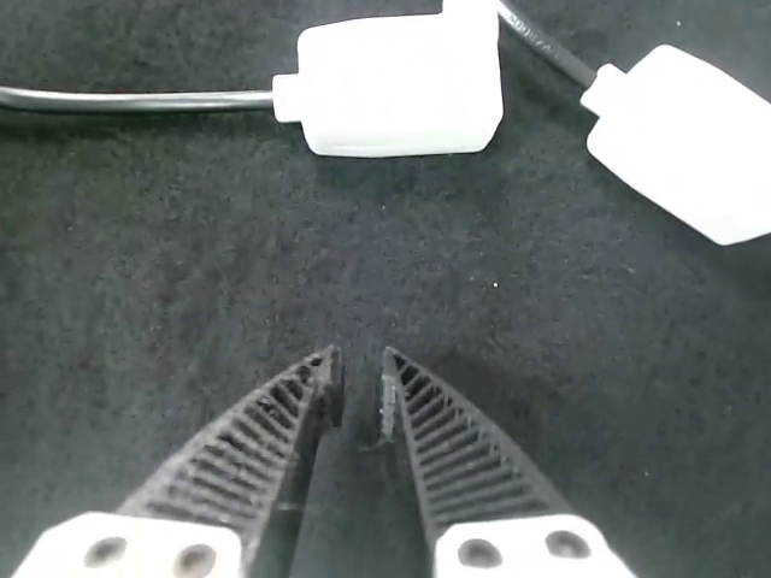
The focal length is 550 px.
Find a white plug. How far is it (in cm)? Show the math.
Position in the image: (400, 84)
Endpoints: (274, 86), (499, 74)
Size in pixels = sqrt((499 - 274)**2 + (86 - 74)**2) = 225 px
Actual size ~ 5.7 cm
Distance = focal length * actual size / size in pixels = 550 * 5.7 / 225 = 13.9 cm
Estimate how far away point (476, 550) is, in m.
0.075
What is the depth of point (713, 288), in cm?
14.7
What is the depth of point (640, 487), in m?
0.140
